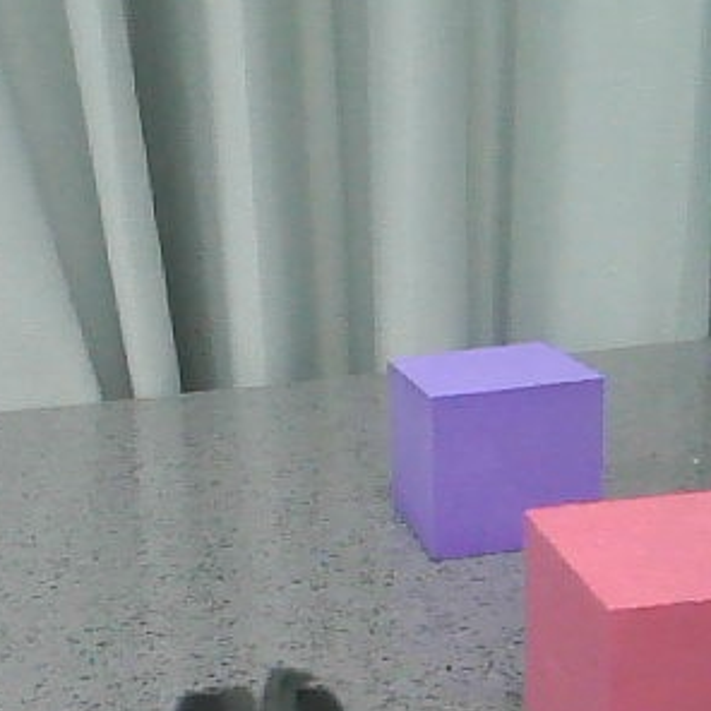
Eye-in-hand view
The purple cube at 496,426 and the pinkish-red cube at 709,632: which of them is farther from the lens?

purple cube

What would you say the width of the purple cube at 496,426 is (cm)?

7.7

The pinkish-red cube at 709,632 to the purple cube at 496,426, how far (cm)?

16.6

